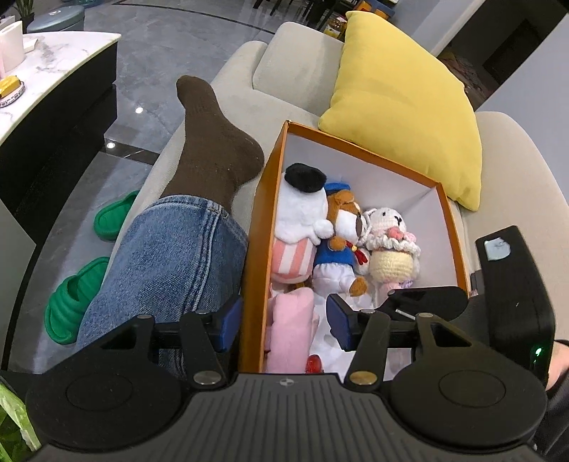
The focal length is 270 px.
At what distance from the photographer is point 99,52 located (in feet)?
1.231

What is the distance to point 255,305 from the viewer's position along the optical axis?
0.572 ft

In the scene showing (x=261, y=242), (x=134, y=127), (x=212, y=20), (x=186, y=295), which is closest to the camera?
(x=186, y=295)

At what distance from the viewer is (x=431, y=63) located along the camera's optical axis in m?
0.456

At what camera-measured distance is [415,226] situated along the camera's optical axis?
321 millimetres

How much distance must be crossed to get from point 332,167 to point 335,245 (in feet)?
0.292

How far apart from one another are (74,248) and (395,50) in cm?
90.0

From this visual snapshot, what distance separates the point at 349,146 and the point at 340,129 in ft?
0.682

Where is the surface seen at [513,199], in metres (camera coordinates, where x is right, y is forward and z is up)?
(0.544, 0.460, 0.094)

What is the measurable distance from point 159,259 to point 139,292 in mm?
32

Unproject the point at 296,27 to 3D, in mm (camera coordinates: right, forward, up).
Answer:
(27, 526, 545)

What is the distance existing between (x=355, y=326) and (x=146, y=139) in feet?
3.018

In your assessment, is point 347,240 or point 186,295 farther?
point 347,240

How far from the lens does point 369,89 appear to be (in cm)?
41.3

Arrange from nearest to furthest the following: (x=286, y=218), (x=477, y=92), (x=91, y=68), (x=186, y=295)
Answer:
(x=186, y=295)
(x=286, y=218)
(x=91, y=68)
(x=477, y=92)

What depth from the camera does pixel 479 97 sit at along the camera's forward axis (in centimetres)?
222.2

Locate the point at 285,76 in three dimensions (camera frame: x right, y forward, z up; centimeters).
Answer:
(-0.3, 48.7, 34.3)

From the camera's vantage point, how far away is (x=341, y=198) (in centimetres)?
27.4

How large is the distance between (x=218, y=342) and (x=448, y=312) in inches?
6.43

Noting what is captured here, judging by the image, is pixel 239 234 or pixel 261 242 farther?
pixel 239 234

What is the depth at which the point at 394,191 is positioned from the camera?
0.304 metres

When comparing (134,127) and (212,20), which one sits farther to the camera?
(212,20)

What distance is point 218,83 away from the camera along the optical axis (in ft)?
1.515
